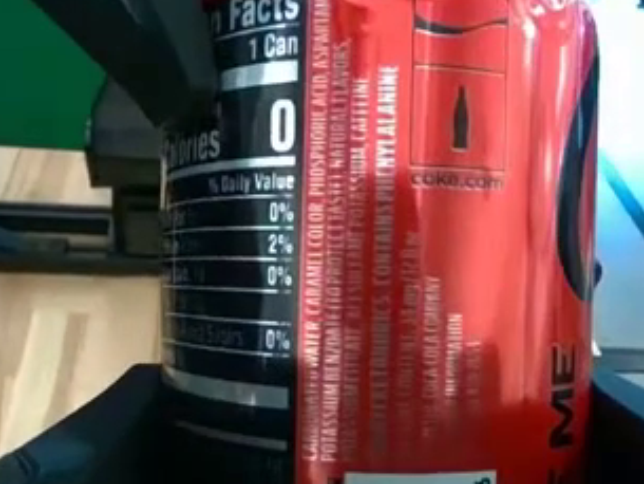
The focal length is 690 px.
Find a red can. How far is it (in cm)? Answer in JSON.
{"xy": [381, 193], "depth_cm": 7.8}
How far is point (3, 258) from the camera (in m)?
0.58
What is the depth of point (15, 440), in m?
0.48
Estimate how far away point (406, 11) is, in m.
0.08
